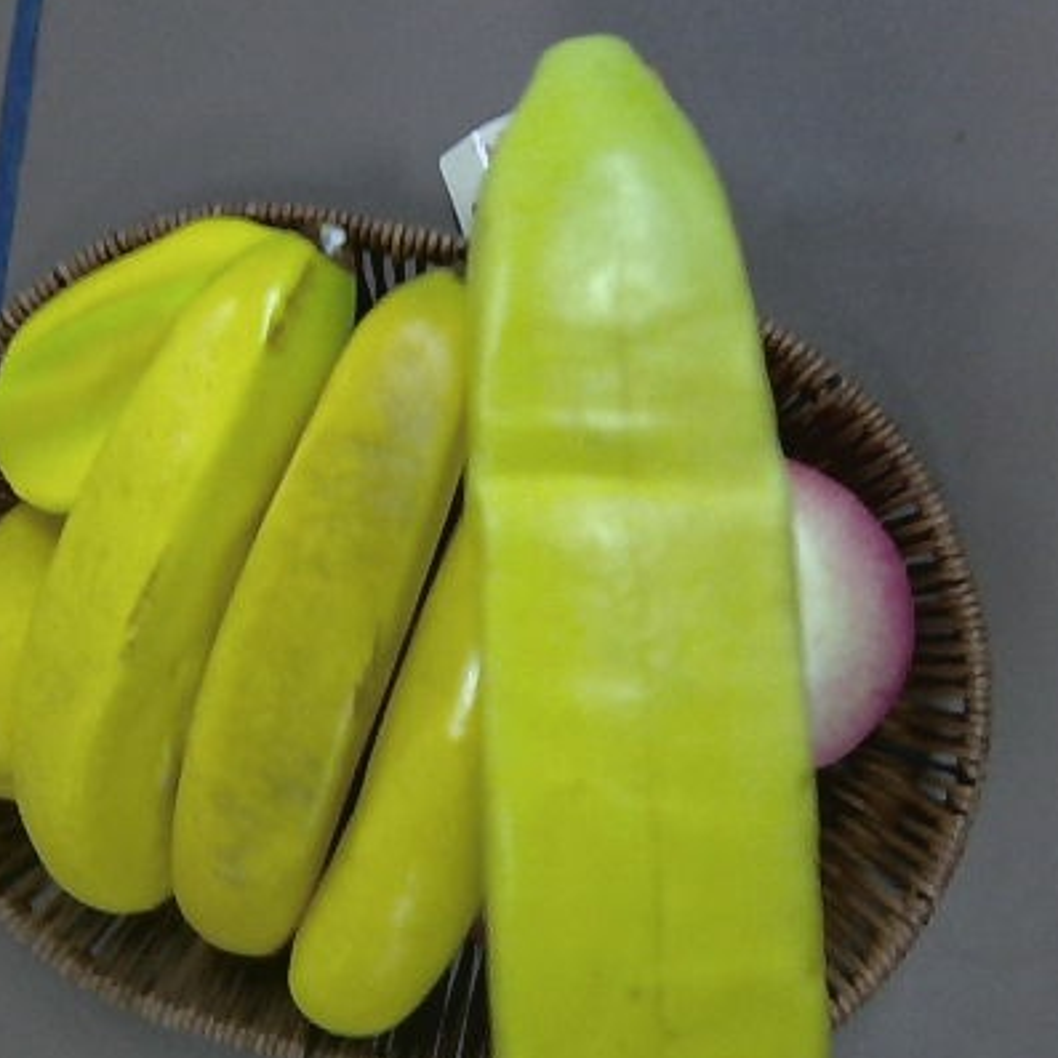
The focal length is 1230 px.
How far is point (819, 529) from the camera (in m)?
0.290
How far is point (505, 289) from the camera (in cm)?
13.4
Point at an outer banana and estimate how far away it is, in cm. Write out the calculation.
Position in the image: (185, 473)
Opposite edges: (59, 884), (266, 236)
Size in the image = sqrt((266 - 59)**2 + (884 - 236)**2) = 680 px
True size ~ 16.6 cm
Depth = focal length * true size / size in the image = 1230 * 16.6 / 680 = 30.0 cm
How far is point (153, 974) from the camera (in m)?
0.355
